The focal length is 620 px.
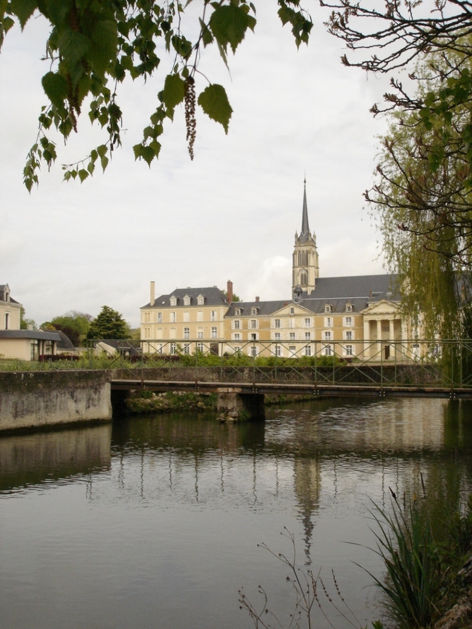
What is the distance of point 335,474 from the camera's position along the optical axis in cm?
1079

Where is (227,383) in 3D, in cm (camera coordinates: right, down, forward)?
(-23, 198, 1764)

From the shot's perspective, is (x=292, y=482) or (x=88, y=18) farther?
(x=292, y=482)

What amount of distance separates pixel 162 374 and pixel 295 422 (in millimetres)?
5612

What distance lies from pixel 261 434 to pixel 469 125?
1290 cm

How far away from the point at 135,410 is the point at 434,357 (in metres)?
10.3

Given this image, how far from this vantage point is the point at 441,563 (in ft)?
15.0

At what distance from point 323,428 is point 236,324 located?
152 feet

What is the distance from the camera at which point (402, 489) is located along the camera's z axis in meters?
9.52

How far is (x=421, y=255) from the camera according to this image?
1371cm

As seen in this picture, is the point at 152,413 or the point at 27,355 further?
the point at 27,355

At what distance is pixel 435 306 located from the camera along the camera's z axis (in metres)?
13.9

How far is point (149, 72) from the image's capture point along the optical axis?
10.2 feet

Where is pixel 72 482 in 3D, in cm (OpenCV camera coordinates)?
(-262, 270, 990)

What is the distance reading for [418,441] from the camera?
47.9ft

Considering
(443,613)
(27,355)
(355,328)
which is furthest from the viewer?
(355,328)

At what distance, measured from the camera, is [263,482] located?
33.2 feet

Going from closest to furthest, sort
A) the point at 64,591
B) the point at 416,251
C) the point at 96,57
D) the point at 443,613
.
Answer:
the point at 96,57 < the point at 443,613 < the point at 64,591 < the point at 416,251

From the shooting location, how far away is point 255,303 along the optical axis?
64250mm

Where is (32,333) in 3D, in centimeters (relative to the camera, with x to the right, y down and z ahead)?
(-977, 93, 2948)

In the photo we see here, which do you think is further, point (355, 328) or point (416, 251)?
point (355, 328)

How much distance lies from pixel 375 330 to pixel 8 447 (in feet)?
164

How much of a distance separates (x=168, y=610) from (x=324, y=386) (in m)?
11.3
